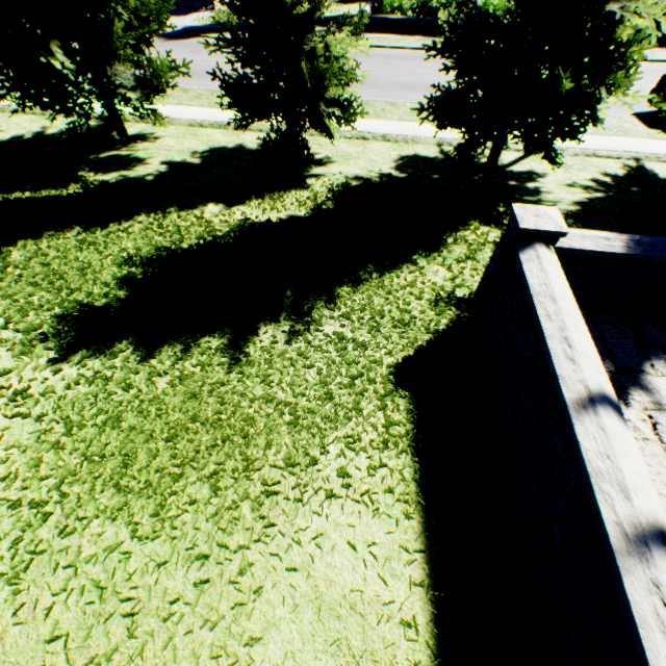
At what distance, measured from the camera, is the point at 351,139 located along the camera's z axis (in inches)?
414

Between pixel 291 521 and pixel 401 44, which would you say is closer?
pixel 291 521

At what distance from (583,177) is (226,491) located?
1133 centimetres

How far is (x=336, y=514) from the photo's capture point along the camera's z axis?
2887 mm

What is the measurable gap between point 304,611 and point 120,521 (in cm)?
168

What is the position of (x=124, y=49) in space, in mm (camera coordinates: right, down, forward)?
(-4939, -6713, 7883)

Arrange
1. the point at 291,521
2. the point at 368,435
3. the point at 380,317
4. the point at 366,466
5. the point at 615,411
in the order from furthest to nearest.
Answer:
1. the point at 380,317
2. the point at 368,435
3. the point at 366,466
4. the point at 291,521
5. the point at 615,411

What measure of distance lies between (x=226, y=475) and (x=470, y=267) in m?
4.79

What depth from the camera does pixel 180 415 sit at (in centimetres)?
351

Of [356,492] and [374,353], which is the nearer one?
[356,492]

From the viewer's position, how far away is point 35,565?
2.61m

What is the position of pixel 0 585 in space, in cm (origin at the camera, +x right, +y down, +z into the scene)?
(-251, 190, 251)

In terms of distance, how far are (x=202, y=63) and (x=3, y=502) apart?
64.1ft

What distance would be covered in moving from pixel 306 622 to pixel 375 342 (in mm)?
2805

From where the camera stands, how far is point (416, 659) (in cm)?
225

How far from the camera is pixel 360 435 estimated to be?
3328mm

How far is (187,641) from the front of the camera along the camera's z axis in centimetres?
231

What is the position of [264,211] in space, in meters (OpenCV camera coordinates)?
(-1.52, -2.70, 7.43)

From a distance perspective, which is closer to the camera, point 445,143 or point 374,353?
point 374,353

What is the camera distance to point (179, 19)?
22812 millimetres

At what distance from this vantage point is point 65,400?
12.0 ft

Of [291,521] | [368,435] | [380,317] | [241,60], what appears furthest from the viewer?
[241,60]

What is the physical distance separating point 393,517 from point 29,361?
443 centimetres
